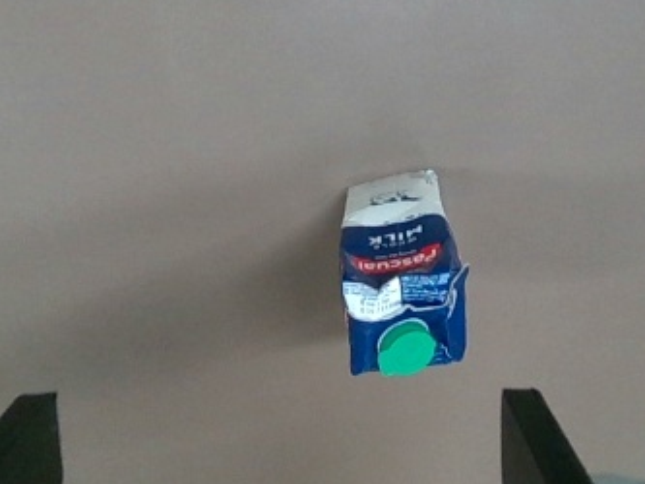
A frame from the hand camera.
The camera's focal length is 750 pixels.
Can you tell how far the milk is from the camera? Round it. Write numbers in words.
forty-three centimetres
State the lateral offset of the milk with respect to the gripper tips. Round it. Write numbers in words.
six centimetres right
